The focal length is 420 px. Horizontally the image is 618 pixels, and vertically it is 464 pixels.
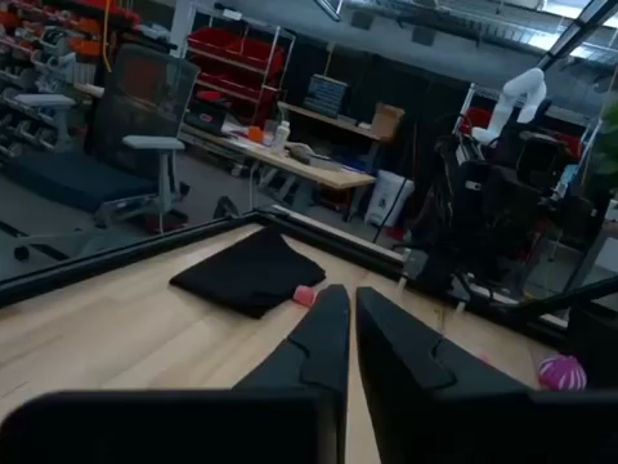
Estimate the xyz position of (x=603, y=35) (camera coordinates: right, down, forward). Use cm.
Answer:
(285.1, -190.2, 398.4)

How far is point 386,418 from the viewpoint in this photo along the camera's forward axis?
0.255ft

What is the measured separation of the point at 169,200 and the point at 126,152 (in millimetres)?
374

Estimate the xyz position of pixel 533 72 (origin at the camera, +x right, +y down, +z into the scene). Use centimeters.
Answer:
(120.7, -85.4, 221.7)

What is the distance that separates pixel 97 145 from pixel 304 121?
269.1 centimetres

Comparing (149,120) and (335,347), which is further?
(149,120)

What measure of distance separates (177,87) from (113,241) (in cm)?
88.1

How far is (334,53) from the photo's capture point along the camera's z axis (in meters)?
4.682

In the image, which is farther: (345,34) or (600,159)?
(345,34)

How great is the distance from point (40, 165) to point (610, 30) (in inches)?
189.86

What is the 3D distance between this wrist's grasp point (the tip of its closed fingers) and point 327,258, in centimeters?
66.1

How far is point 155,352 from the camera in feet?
1.250

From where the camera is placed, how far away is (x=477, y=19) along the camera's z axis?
14.445 ft

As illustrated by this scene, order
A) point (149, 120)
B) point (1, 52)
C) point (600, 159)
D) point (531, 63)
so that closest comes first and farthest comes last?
point (600, 159), point (149, 120), point (1, 52), point (531, 63)

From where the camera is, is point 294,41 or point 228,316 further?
point 294,41

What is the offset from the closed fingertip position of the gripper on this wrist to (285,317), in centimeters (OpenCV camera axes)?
(-4.1, 8.5, 40.5)

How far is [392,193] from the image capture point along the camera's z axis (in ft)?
13.084

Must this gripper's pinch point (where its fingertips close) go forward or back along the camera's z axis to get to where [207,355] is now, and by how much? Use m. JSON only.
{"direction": "forward", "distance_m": 0.291}

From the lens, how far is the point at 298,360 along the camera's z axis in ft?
0.219

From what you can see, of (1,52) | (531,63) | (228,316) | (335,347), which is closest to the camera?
(335,347)

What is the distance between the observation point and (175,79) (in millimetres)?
2104

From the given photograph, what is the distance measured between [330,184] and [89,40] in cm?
186.1

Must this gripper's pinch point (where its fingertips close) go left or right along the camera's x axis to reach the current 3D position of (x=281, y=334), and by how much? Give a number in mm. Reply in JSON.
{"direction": "left", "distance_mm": 43}

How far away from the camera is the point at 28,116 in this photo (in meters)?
2.844

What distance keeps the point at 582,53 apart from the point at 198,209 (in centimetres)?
404.2

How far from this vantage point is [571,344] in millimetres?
611

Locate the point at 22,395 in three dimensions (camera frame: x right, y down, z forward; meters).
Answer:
(-0.204, 0.116, 0.294)
